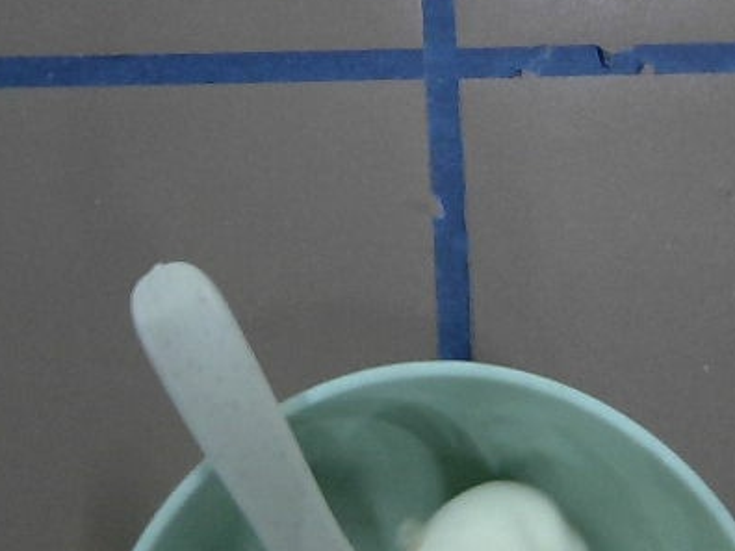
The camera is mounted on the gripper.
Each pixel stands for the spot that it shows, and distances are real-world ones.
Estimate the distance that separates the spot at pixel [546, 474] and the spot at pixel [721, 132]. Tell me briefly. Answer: Roughly 11.6 centimetres in a straight line.
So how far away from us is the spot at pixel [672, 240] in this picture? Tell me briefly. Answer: Its depth is about 23.9 centimetres.
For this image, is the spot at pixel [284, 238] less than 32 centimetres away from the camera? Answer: Yes
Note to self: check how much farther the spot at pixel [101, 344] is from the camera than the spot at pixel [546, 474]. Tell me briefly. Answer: 3.4 centimetres, approximately.
